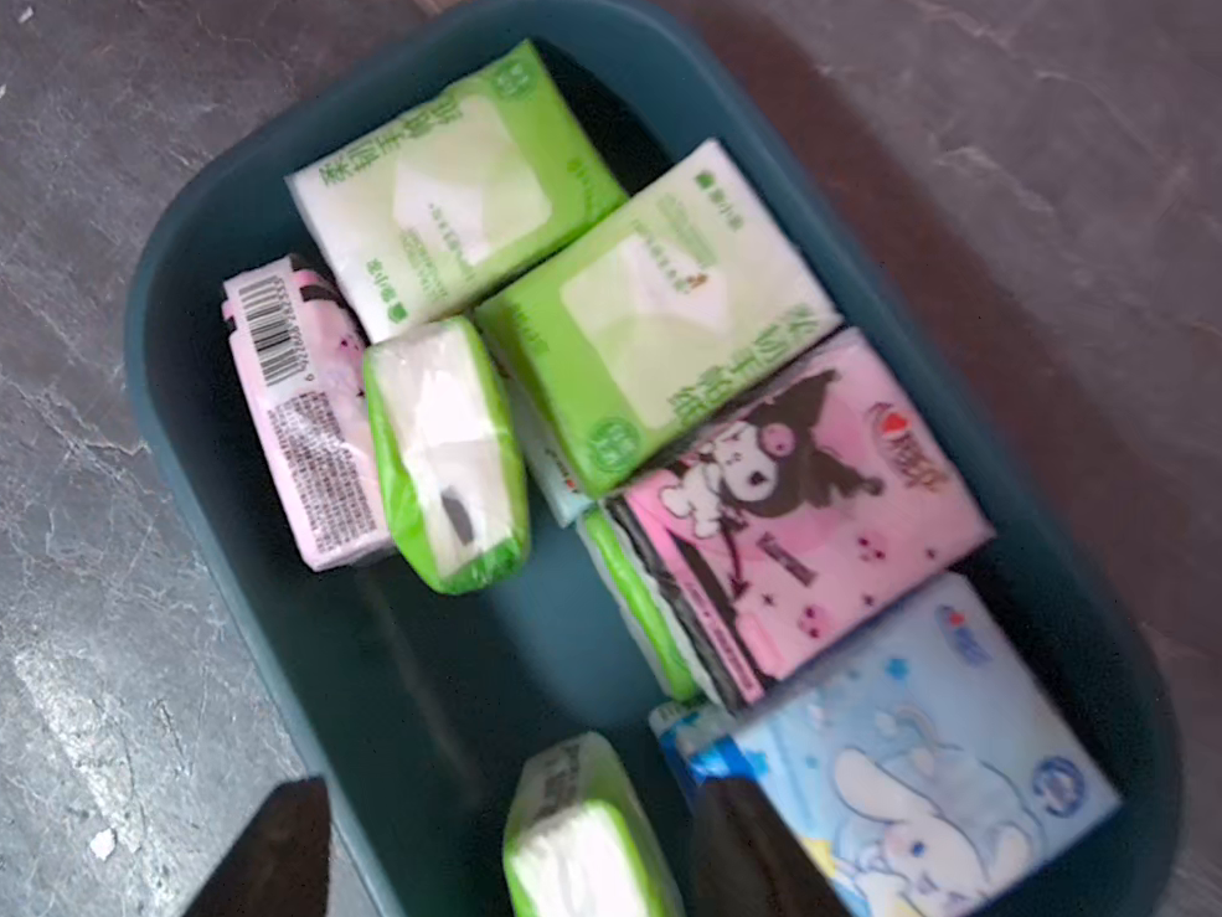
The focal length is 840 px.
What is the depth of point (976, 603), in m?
0.185
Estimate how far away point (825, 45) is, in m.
0.279
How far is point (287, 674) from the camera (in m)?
0.184
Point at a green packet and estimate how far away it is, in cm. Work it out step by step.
Position in the image: (472, 187)
Edge pixels: (333, 267), (580, 126)
Size in pixels = sqrt((580 - 333)**2 + (267 - 126)**2) = 284 px
True size ~ 7.1 cm
Depth = focal length * true size / size in pixels = 840 * 7.1 / 284 = 21.0 cm
